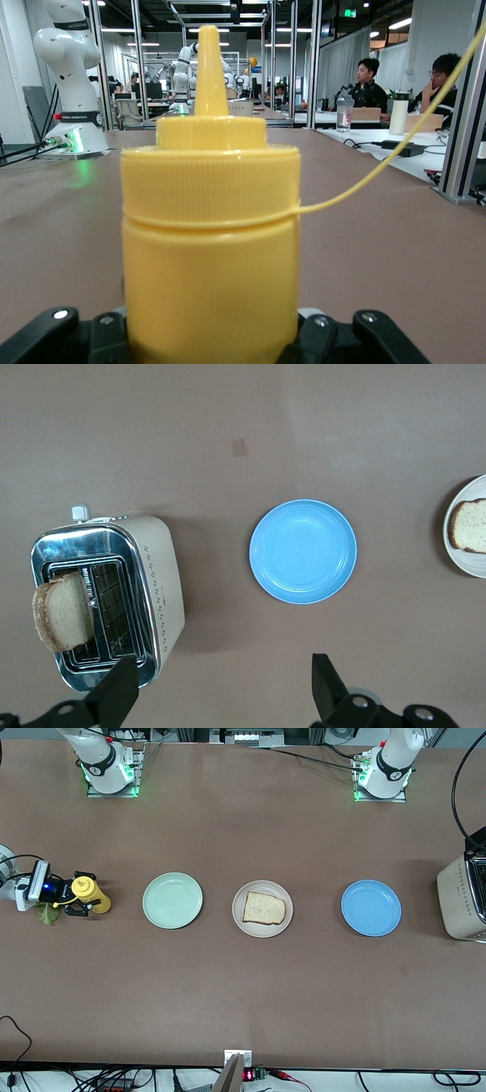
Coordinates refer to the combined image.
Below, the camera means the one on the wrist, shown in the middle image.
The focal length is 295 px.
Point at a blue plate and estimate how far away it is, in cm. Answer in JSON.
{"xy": [303, 551], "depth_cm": 56.0}
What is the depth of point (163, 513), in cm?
55.9
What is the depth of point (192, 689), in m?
0.63
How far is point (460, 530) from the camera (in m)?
0.54
